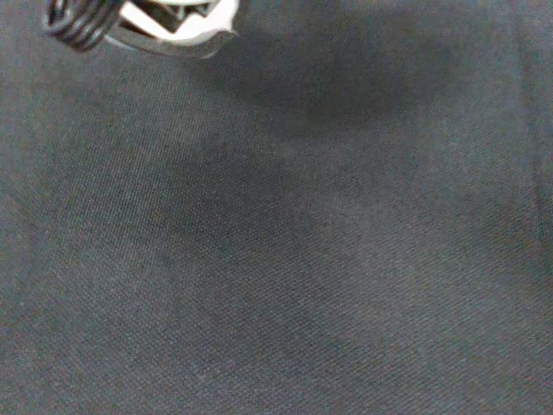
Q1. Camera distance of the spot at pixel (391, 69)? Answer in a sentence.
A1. The camera is separated from the spot at pixel (391, 69) by 154mm.

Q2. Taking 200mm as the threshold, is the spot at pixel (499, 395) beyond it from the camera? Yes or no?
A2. No

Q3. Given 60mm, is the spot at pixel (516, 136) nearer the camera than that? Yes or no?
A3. No

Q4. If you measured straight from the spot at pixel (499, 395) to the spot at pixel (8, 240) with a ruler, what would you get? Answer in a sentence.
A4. The straight-line distance between the spot at pixel (499, 395) and the spot at pixel (8, 240) is 114mm.

